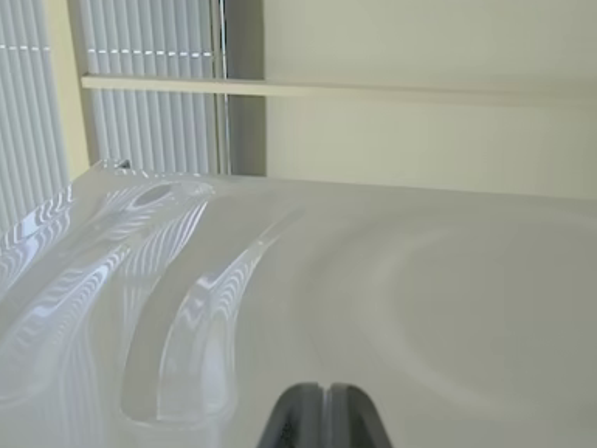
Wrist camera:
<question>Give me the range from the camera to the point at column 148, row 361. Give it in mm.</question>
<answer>340</answer>
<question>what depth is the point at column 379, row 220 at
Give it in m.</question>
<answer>0.453</answer>
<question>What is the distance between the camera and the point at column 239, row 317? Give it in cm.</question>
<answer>36.9</answer>
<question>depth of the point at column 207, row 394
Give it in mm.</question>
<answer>319</answer>
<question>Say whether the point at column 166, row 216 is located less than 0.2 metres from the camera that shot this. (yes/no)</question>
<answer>no</answer>
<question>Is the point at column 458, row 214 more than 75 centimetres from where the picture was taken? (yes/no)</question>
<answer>no</answer>
